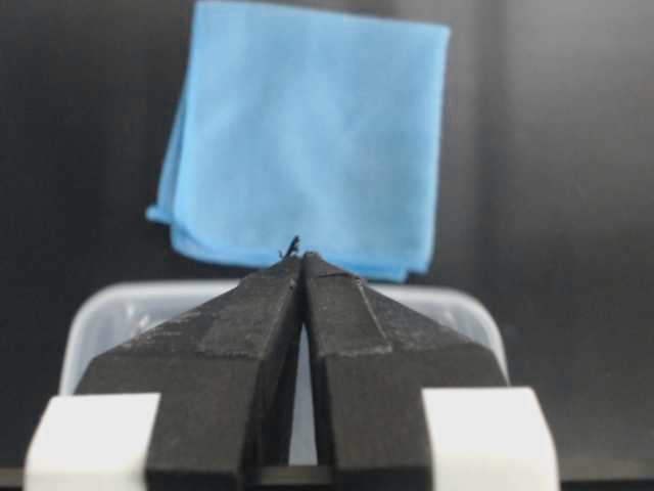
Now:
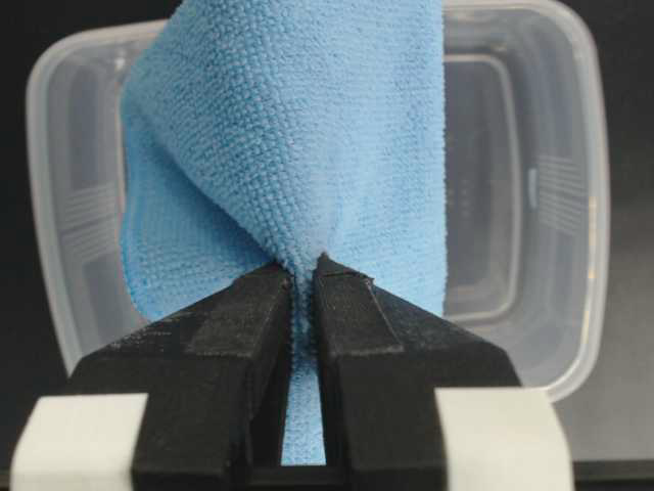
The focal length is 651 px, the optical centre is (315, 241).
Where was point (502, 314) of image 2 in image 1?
out of view
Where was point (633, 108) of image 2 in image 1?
[547, 377]
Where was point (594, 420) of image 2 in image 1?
out of view
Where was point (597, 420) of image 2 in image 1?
out of view
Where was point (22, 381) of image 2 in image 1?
out of view
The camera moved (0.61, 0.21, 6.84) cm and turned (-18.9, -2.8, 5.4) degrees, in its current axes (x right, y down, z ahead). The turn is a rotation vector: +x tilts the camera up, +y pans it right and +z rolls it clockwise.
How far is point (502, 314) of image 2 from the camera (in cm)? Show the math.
Match in image 1: out of view, so can't triangulate
Estimated depth ≈ 29.4 cm
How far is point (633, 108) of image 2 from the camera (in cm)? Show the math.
Match in image 1: (547, 377)
Lens distortion: small
Corrected for the turn = (547, 377) rotated by (18.9, 2.8, -5.4) degrees = (583, 136)
Parallax in x = 583 - 633 = -50 px
Pixels from centre = 583 - 315 = 268 px
Depth = (focal length · move right - pixels from centre · move ahead) / parallax = (651 · 0.61 - 268 · 6.84) / (-50) = (397.11 - 1833.12) / (-50) = -1436.01 / (-50) = 28.7 cm
